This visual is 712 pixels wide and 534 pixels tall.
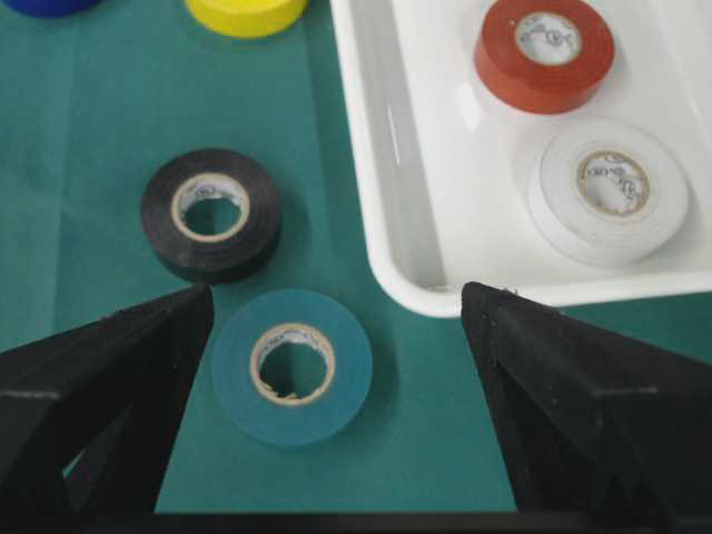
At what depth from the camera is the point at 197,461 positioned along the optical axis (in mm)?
312

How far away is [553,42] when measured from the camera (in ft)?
1.308

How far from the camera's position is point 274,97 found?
1.277ft

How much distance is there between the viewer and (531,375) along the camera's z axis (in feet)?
0.369

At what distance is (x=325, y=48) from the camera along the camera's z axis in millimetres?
404

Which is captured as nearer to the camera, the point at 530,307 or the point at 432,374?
the point at 530,307

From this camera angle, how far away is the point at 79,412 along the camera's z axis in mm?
95

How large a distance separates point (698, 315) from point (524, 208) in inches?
3.90

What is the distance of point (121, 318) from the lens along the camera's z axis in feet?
0.409

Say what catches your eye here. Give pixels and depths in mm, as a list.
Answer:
- black tape (167, 238): 334 mm
- teal tape (339, 383): 315 mm

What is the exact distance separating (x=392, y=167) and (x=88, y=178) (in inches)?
6.05

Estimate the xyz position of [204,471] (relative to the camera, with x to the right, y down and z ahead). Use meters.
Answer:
(-0.063, 0.083, 0.310)

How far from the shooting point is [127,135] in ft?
1.228

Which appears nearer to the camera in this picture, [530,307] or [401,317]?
[530,307]

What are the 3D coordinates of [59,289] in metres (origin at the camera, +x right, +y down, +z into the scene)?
(-0.137, 0.006, 0.338)

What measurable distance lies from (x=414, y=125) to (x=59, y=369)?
31.2 centimetres

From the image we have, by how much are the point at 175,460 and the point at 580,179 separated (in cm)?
23.3

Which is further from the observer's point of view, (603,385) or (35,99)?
(35,99)
